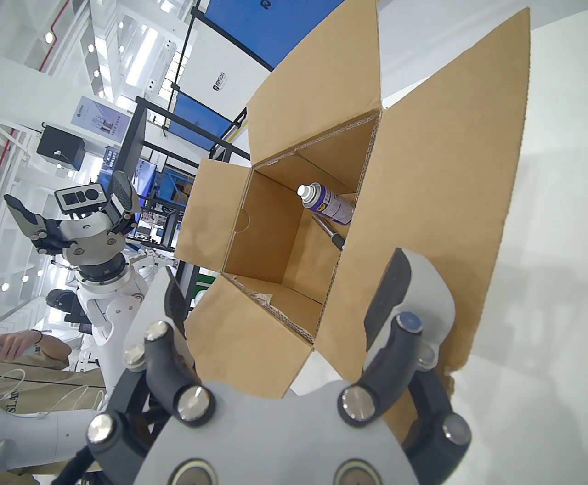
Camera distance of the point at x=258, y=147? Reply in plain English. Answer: Roughly 42.5 cm from the viewpoint.
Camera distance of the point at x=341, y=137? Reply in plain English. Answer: Roughly 25.5 cm from the viewpoint.
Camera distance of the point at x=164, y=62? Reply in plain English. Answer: Roughly 402.6 cm from the viewpoint.
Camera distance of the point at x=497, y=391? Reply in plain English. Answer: Roughly 20.4 cm from the viewpoint.
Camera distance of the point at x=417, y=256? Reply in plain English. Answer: Roughly 9.3 cm from the viewpoint.
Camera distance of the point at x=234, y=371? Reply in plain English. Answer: Roughly 25.4 cm from the viewpoint.
